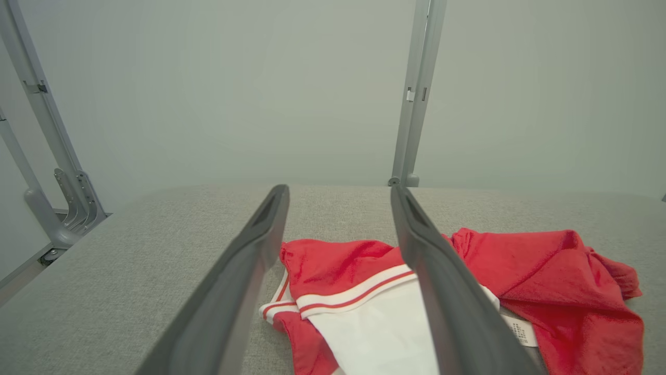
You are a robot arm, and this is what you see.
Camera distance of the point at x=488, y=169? Around 77.9 cm.
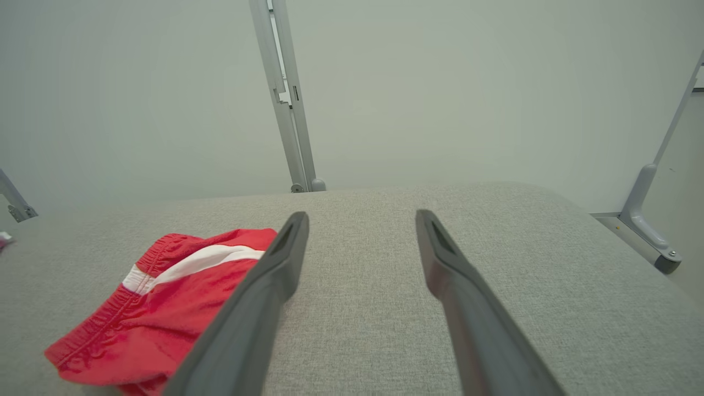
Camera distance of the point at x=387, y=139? Around 72.8 cm.
